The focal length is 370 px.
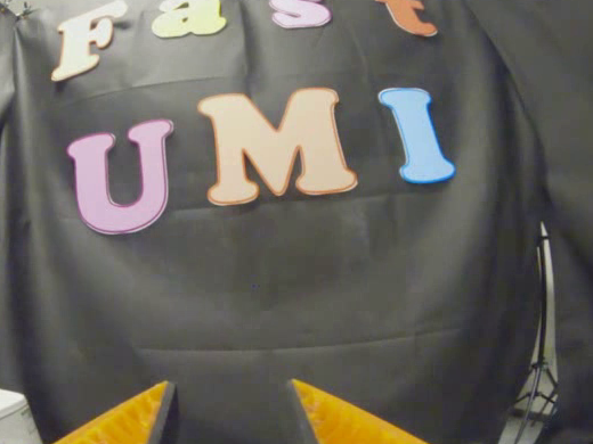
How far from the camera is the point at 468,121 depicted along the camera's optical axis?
0.926m

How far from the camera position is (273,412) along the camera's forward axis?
0.741 metres

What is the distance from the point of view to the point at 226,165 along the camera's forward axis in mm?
849

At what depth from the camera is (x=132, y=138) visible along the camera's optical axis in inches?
33.43

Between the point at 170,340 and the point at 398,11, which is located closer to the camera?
the point at 170,340

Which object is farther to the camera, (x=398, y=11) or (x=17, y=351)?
(x=398, y=11)

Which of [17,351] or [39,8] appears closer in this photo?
[17,351]

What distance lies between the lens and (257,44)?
937mm

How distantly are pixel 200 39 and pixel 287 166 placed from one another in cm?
53.5

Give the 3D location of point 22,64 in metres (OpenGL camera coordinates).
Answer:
(-0.904, 0.633, -0.874)

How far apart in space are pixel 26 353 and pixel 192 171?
0.723 metres

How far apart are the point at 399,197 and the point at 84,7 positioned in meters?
1.304

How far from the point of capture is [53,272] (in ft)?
2.558

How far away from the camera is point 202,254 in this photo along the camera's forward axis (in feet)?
2.656

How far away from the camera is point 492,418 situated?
0.796 m

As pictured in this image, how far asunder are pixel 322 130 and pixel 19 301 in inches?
37.05

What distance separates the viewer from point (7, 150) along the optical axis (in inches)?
31.74

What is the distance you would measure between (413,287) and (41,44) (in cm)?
145.0

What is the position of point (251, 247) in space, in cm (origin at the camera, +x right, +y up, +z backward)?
(-10.0, -6.6, -81.9)

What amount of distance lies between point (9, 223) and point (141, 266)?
422 millimetres

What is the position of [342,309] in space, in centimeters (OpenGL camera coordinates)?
(10.8, -22.3, -80.4)
